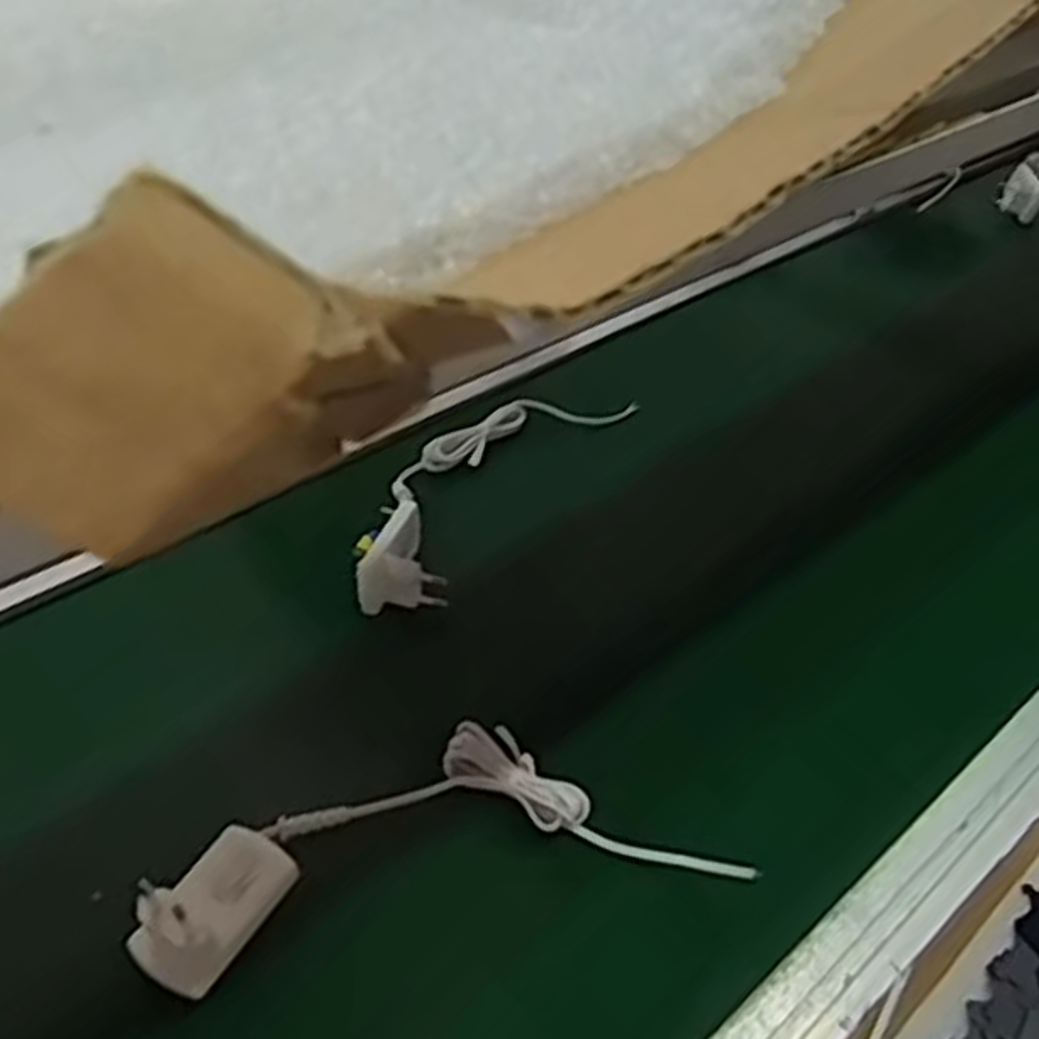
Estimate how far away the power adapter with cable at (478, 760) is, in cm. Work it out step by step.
Opposite edges: (167, 990), (753, 866)
True size ~ 26.4 cm
Size in pixels = sqrt((753 - 167)**2 + (990 - 866)**2) = 599 px
Focal length ~ 1040 px
Distance = focal length * true size / size in pixels = 1040 * 26.4 / 599 = 45.8 cm
